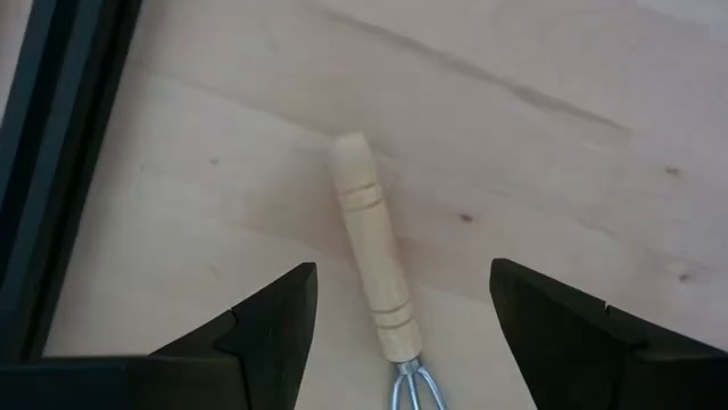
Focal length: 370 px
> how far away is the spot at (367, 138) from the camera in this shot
6.0 inches.
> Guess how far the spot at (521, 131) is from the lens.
6.2 inches.
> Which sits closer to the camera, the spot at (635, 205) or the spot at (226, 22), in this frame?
The spot at (226, 22).
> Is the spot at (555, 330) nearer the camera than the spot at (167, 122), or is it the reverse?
The spot at (555, 330).
